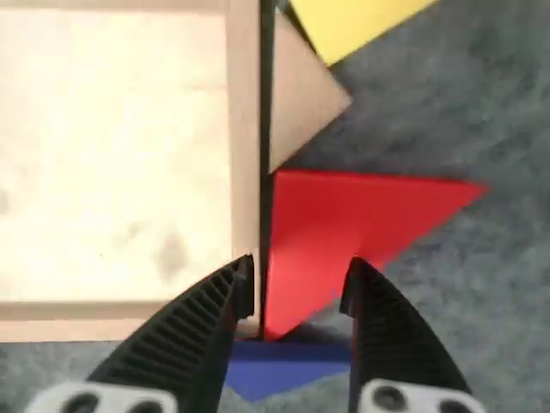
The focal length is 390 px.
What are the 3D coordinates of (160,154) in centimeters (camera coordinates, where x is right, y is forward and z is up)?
(-3.8, 13.3, 1.7)

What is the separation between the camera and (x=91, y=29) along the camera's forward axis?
0.390 feet

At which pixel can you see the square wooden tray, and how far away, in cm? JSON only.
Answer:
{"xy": [245, 129], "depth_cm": 12.4}

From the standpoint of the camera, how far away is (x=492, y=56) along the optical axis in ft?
0.408

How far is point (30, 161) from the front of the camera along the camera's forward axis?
13.5 centimetres

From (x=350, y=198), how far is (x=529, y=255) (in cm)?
7.7

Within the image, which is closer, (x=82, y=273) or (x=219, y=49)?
(x=219, y=49)

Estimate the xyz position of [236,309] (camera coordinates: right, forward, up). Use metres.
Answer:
(-0.010, 0.117, -0.032)

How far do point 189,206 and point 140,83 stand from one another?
4.3 cm

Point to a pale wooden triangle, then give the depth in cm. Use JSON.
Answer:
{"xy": [301, 98], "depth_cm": 12.0}

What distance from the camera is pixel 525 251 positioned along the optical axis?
14.7 cm

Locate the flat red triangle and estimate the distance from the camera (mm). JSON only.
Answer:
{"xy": [344, 227], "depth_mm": 133}

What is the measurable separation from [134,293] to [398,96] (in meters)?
0.121

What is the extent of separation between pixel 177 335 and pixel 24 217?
0.289 ft

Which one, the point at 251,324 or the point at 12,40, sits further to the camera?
the point at 251,324

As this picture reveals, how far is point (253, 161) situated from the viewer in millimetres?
128

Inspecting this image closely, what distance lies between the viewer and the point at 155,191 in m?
0.137

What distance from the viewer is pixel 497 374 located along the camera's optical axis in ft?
0.541

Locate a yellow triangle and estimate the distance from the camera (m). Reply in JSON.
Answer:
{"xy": [352, 26], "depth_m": 0.113}

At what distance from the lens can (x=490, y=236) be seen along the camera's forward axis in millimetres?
146
